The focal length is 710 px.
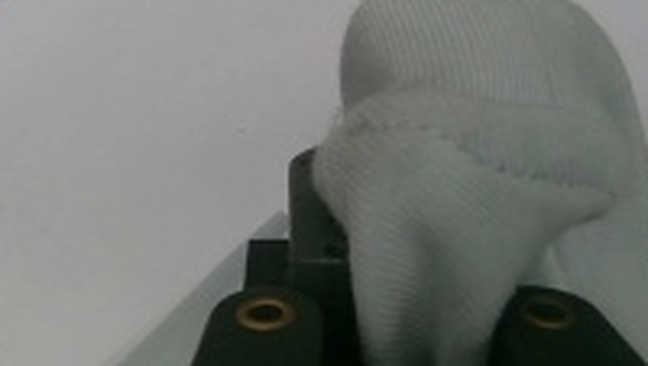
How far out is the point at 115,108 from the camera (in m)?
0.344

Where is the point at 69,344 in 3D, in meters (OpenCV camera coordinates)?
(-0.117, 0.074, 0.318)

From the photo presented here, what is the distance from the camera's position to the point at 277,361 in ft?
0.222

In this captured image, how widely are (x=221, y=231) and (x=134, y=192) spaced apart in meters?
0.047

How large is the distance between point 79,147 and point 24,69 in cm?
5.3

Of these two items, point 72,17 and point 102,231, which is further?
point 72,17

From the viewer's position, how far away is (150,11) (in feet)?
1.168

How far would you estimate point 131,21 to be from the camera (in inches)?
13.97

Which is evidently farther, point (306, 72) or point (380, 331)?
point (306, 72)

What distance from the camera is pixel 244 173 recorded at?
335 millimetres

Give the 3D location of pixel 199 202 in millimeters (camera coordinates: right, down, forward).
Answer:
(-59, 9, 332)

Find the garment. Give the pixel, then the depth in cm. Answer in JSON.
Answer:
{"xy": [477, 127], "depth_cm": 8.2}

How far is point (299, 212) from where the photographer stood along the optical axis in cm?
9.3

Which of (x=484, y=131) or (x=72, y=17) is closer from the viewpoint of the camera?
(x=484, y=131)

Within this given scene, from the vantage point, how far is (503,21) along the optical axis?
0.312 feet

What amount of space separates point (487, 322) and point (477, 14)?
0.136ft

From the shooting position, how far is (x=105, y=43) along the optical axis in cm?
35.2
